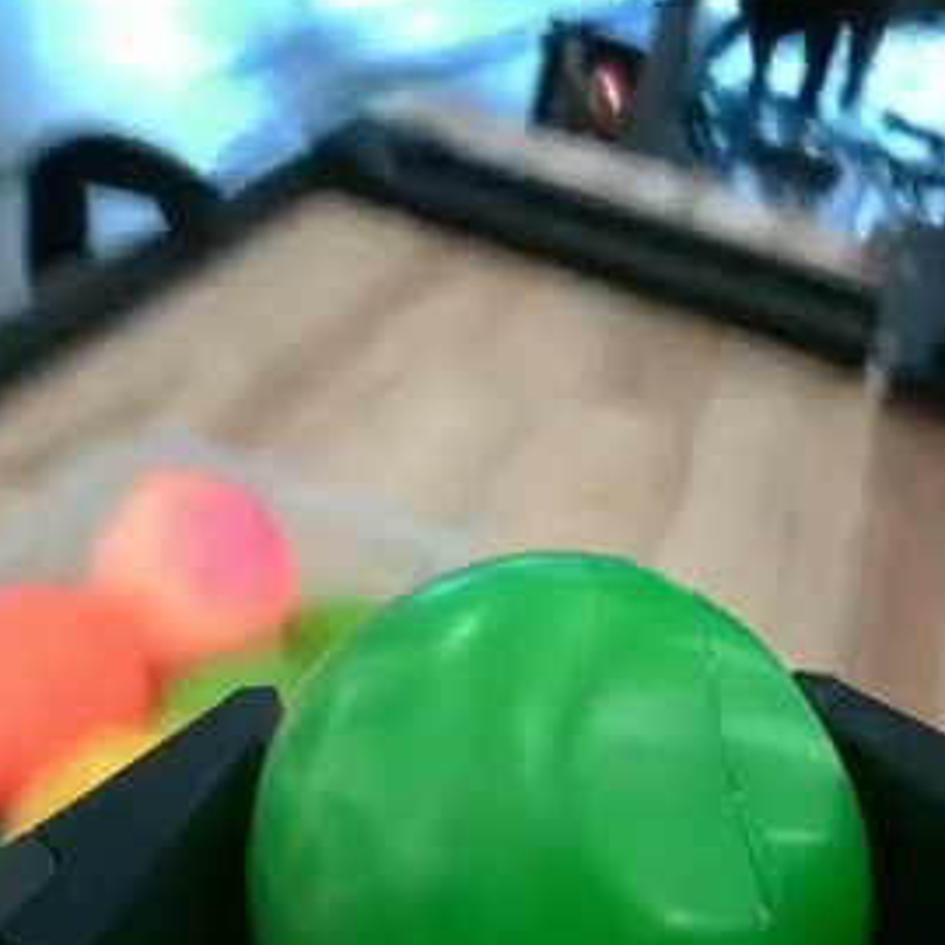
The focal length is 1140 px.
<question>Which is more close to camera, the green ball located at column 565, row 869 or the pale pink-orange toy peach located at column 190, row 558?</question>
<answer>green ball</answer>
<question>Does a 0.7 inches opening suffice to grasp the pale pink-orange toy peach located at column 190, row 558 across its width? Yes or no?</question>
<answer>No.</answer>
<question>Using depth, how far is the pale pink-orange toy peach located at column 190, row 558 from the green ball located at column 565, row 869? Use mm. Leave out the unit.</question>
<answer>209</answer>
